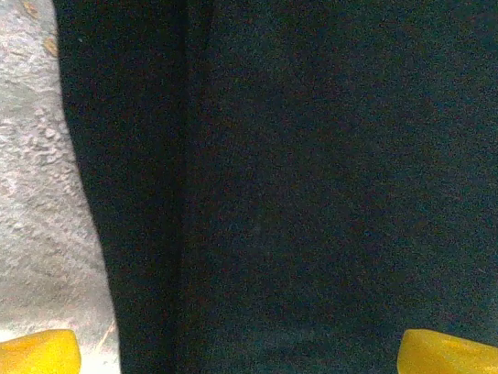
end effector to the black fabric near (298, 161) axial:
4.4 cm
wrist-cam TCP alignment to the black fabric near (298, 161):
right: 1.9 cm and up: 3.7 cm
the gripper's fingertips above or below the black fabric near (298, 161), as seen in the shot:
below
